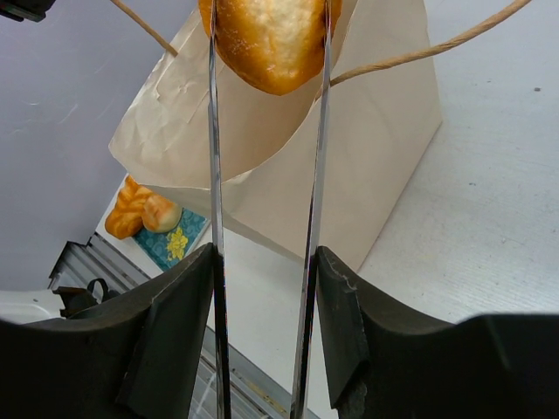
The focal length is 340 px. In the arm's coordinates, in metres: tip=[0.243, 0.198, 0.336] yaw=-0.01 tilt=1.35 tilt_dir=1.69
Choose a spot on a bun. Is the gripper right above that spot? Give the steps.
Bun: at (268, 39)
Where the gripper would land: (408, 327)
Offset right in the image ≈ 0.014 m, after correcting for the viewing angle (in raw pixels, the point is left of the landing spot)
Offset up in the image ≈ 0.097 m
Image right, in the arm's axes = (cos(yaw), sin(yaw)) = (cos(-0.01), sin(-0.01)) = (1.000, -0.010)
Image up, in the arm's axes = (-sin(yaw), cos(yaw)) = (0.010, 1.000)
Move = offset right × image right + offset up × image up = 0.014 × (1.000, -0.010) + 0.097 × (0.010, 1.000) = (0.015, 0.097) m
New position = tip + move = (0.243, 0.198) + (0.015, 0.097) = (0.258, 0.295) m
Length of the move = √(0.015² + 0.097²) = 0.098 m
Lined up (within 0.02 m)? 0.098 ≥ 0.02, so no
